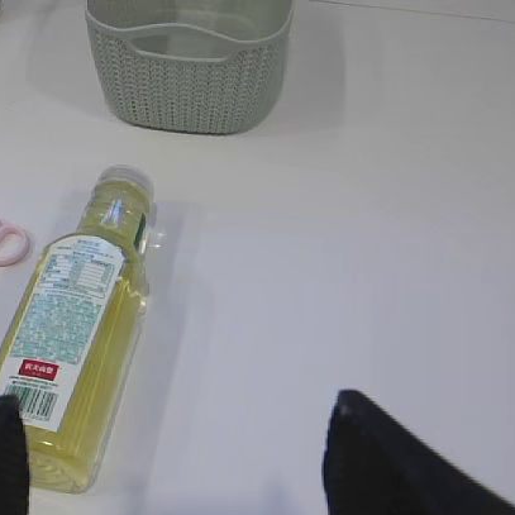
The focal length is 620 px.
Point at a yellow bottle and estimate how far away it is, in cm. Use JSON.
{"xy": [77, 329], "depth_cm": 31.7}
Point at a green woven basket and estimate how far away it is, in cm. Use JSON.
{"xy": [190, 65], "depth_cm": 43.8}
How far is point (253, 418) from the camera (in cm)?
35.7
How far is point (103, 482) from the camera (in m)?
0.33
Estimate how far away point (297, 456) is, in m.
0.34
